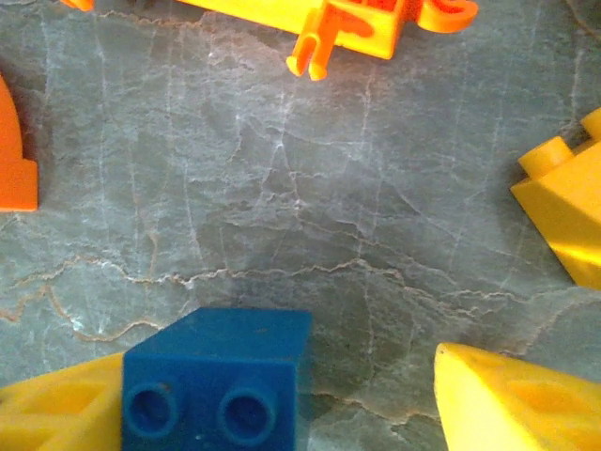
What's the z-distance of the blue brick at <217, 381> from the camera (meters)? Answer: Its depth is about 0.064 metres.
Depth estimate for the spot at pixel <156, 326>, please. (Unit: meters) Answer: It's about 0.108 metres away.
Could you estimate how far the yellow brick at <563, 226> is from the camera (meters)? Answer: Close to 0.079 metres.
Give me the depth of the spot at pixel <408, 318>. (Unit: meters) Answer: Approximately 0.095 metres.
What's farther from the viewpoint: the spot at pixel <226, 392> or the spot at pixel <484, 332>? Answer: Farther: the spot at pixel <484, 332>
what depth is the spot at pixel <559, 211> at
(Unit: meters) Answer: 0.077 metres.
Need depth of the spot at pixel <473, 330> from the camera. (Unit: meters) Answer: Close to 0.093 metres.
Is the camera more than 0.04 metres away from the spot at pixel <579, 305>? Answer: yes
